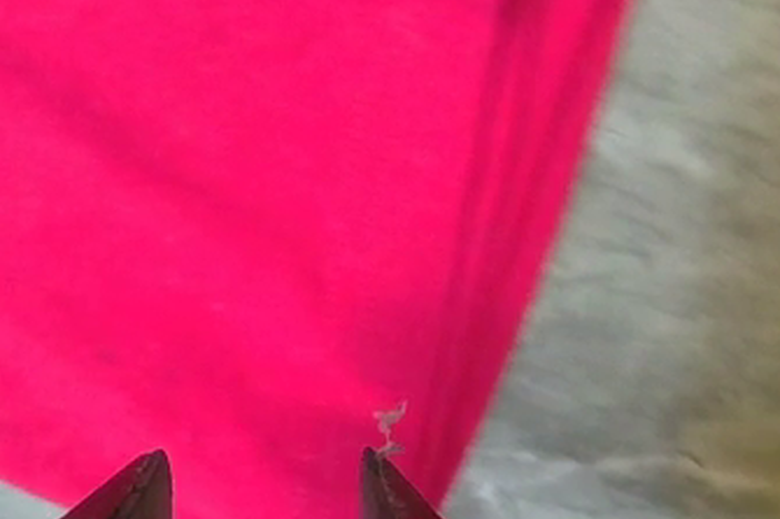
**How far ahead, along the approach direction, is the crimson cloth located at (29, 145) from the gripper fingers? Measure in cm. Roughly is fine.**
7 cm.

**Verify: TCP axis passes within 3 cm of the crimson cloth located at (29, 145). Write 1 for yes and 0 for no.**
0

